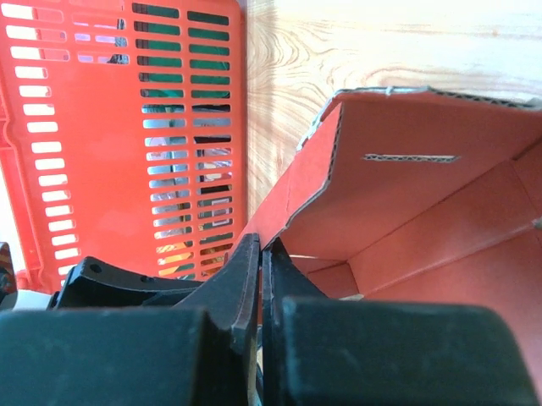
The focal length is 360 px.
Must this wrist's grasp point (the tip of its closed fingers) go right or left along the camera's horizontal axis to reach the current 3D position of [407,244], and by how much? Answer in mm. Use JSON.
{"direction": "right", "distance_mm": 76}

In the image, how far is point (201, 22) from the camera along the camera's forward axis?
13.65 inches

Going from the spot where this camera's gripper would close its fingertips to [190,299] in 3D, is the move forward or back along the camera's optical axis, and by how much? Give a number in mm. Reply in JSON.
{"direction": "back", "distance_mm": 65}

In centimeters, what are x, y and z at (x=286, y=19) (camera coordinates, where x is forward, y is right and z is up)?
(28.1, 1.2, 14.2)

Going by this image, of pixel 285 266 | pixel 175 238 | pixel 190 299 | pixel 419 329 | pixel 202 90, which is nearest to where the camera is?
pixel 419 329

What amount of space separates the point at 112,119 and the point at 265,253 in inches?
11.08

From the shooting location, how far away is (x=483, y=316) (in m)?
0.04

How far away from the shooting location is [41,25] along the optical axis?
0.952ft

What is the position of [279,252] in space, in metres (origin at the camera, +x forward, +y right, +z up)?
(0.120, 0.003, -0.016)

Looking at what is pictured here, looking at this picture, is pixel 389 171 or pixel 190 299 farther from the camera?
pixel 389 171

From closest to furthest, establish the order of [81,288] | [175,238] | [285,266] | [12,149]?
[285,266] → [81,288] → [12,149] → [175,238]

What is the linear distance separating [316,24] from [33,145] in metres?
0.26

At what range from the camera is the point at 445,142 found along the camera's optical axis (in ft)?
0.35

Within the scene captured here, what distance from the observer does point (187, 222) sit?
411 mm

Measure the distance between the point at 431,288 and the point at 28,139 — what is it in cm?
33.7

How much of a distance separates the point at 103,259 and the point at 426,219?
0.33 metres

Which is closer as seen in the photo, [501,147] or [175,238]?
[501,147]

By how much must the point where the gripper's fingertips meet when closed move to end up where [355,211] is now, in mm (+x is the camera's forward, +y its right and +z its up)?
(10, 47, 13)

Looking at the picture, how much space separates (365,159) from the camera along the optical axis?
11.2 cm

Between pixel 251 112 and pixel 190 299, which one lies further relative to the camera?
pixel 251 112

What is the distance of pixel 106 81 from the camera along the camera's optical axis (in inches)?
12.87

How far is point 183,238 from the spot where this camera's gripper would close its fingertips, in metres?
0.28

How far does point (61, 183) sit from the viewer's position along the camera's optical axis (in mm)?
338

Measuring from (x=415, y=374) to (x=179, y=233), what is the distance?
0.40 meters

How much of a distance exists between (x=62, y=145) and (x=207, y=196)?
0.15 meters

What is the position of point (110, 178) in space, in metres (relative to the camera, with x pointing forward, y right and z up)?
(0.357, -0.160, 0.024)

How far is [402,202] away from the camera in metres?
0.15
